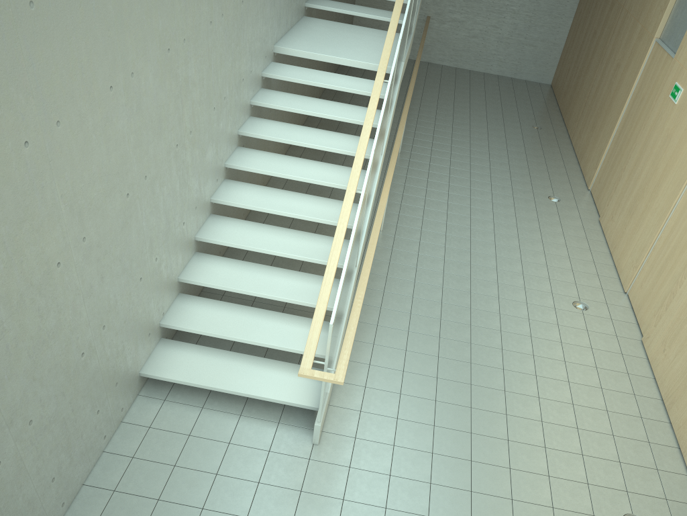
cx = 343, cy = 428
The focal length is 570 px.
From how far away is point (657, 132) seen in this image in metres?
6.85

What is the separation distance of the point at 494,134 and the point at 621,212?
3877 millimetres

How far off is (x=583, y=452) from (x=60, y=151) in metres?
4.37

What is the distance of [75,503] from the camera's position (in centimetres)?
395

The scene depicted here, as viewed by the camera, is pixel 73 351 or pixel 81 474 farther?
pixel 81 474

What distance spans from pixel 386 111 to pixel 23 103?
357 cm

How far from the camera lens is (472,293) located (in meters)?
6.47

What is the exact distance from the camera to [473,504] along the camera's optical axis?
4.37 meters

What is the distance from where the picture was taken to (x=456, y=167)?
8.98 m

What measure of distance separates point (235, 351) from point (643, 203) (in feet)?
17.2

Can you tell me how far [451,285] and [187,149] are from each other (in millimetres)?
3170

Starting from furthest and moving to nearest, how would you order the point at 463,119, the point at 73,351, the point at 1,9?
the point at 463,119, the point at 73,351, the point at 1,9

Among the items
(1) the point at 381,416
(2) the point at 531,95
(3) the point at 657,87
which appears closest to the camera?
(1) the point at 381,416

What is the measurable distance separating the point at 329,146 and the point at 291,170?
1.73ft

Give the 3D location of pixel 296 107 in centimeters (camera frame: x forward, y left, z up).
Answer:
(627, 51, 353)

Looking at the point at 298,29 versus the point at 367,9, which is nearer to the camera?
the point at 298,29

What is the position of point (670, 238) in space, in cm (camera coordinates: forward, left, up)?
(606, -348, 202)

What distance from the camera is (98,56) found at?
323 centimetres

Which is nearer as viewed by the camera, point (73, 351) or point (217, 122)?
point (73, 351)

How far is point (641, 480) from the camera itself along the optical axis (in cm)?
476

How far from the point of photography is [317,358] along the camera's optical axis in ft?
17.5

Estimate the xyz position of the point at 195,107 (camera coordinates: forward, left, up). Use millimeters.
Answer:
(4766, 1237, 2686)

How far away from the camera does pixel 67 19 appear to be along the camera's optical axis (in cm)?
289
